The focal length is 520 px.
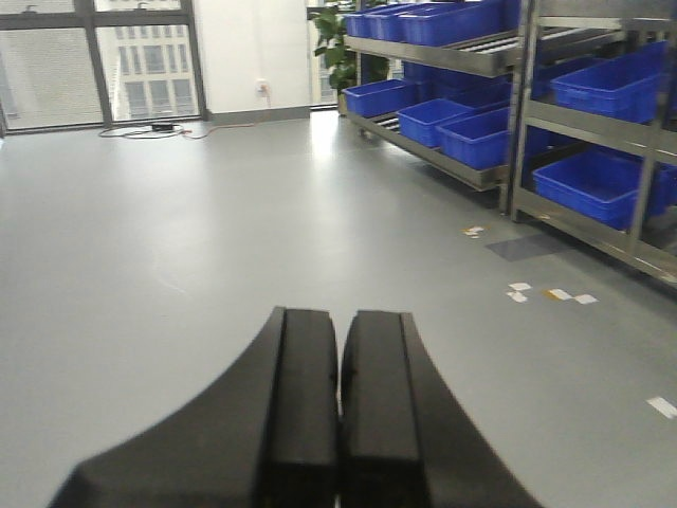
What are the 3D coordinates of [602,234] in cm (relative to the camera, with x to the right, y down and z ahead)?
(100.4, 1.0, 191.5)

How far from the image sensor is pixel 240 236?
7.871ft

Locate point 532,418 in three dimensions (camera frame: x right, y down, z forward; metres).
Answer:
(0.507, 0.459, 1.294)

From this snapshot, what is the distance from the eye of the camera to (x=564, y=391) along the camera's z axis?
137.4 centimetres

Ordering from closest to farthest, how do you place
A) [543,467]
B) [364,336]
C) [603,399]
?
1. [364,336]
2. [543,467]
3. [603,399]

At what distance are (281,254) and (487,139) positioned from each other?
106.1 cm

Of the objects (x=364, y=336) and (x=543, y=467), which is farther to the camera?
(x=543, y=467)

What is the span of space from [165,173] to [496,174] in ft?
6.696

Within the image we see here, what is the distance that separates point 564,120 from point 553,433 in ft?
3.885

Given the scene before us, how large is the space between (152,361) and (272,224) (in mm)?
1036

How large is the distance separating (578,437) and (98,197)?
8.743 ft

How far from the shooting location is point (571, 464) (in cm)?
116.7

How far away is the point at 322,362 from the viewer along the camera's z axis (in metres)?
0.105

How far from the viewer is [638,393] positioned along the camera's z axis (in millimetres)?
1354

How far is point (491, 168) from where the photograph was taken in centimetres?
239.9

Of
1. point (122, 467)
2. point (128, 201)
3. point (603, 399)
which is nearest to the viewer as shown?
point (122, 467)

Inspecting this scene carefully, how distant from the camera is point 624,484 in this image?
1.114 m

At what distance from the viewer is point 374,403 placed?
0.090 meters

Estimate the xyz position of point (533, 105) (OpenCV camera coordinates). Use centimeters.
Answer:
(82.3, -50.0, 208.5)

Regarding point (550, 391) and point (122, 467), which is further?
point (550, 391)

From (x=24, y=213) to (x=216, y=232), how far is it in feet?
3.785

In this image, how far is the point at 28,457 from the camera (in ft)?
4.173

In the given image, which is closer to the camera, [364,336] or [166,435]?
[166,435]
